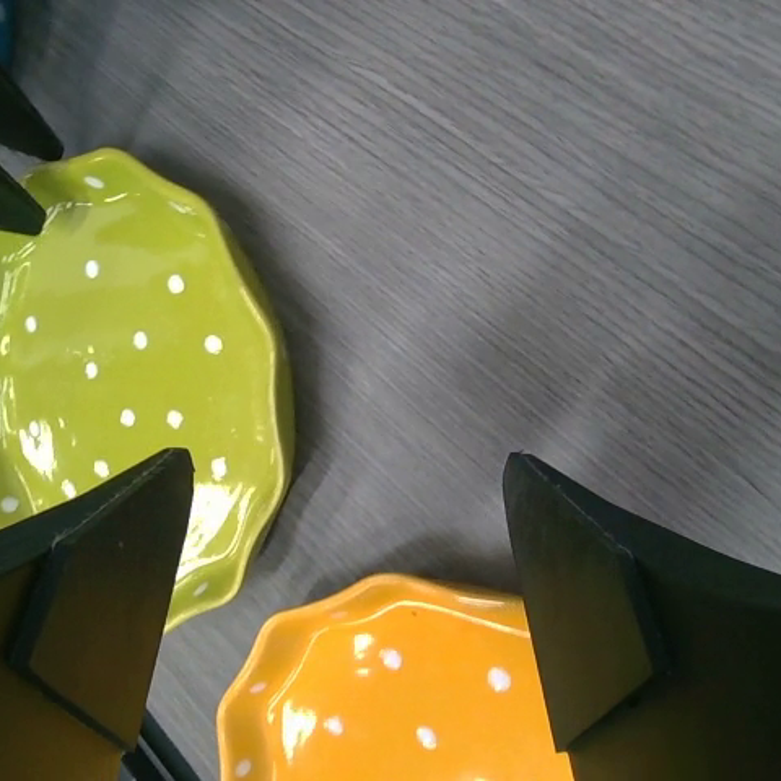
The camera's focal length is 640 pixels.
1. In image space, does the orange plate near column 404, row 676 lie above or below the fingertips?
Below.
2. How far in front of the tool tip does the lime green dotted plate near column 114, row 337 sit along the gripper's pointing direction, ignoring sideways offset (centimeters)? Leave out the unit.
10.4
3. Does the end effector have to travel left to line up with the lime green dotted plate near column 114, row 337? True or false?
True.
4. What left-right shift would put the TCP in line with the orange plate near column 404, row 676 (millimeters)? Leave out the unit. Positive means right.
19
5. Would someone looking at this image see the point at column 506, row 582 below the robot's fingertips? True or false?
True.
